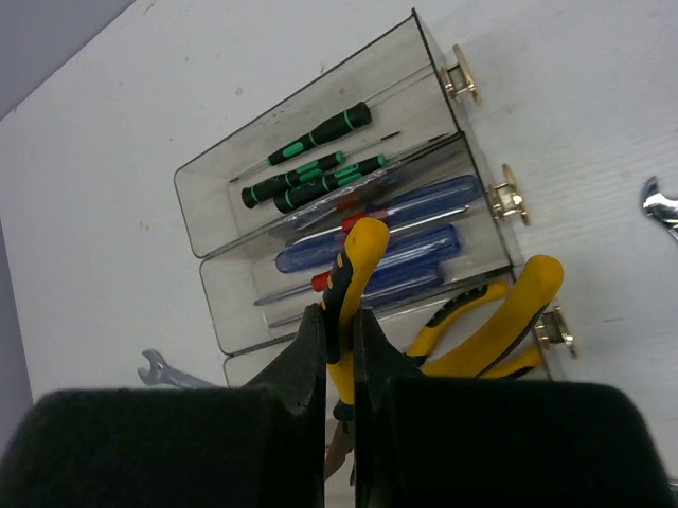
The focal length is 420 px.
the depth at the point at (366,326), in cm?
12.5 cm
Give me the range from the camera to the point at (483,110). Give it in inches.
11.2 in
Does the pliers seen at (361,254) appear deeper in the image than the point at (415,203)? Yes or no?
No
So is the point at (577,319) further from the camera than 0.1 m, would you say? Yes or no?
Yes
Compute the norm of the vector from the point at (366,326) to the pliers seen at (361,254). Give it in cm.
2.2 cm
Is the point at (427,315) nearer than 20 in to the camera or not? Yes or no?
Yes
